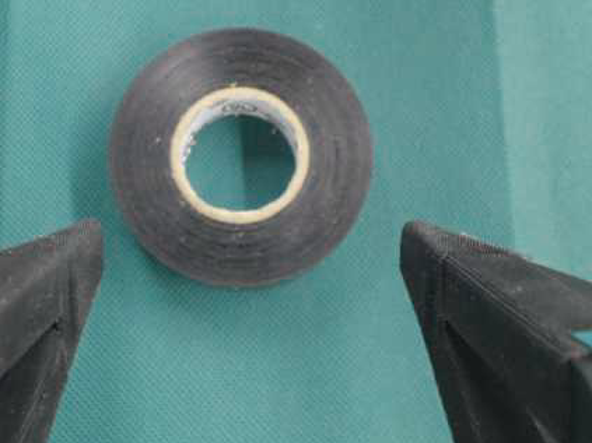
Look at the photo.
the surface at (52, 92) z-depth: 25.0 centimetres.
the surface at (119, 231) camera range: 24.6 centimetres.
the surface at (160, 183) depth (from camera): 23.2 centimetres.
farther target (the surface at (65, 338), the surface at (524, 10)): The surface at (524, 10).
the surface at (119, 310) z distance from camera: 24.2 centimetres.
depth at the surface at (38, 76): 25.1 centimetres.
